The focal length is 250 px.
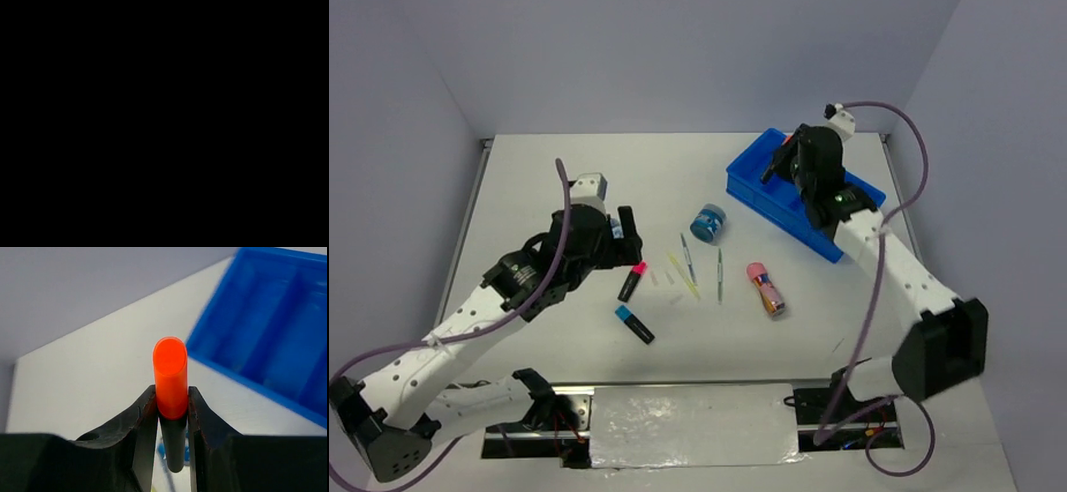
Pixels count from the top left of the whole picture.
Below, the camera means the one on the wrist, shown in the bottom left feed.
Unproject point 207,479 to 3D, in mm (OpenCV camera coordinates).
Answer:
(5, 14, 30)

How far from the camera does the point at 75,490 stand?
3.2 centimetres

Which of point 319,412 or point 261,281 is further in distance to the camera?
point 261,281

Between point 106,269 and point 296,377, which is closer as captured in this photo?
point 296,377

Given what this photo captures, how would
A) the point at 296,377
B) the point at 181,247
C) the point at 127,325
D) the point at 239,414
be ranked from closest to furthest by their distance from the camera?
the point at 296,377, the point at 239,414, the point at 181,247, the point at 127,325

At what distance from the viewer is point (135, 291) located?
55.7cm

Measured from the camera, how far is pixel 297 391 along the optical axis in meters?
0.346

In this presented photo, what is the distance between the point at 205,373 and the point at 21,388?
59.1 centimetres

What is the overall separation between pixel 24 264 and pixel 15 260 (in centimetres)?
1.5

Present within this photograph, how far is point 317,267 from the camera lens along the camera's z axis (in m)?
0.308

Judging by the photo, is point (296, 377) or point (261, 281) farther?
point (261, 281)

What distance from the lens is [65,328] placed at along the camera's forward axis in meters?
0.686

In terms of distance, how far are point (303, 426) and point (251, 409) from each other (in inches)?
2.98

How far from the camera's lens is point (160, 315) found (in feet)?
1.766

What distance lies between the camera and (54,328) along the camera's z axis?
683mm

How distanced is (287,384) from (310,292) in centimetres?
15.1

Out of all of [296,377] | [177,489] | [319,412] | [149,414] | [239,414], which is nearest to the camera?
[177,489]

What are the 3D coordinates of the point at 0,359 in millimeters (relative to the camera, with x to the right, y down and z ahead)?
(-519, -34, 826)

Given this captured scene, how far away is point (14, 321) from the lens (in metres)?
0.638

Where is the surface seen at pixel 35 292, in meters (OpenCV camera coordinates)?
(-0.273, -0.165, 0.545)

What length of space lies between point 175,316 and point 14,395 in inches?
22.44

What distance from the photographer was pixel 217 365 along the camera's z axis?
0.340 meters

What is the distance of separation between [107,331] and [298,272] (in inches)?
17.18
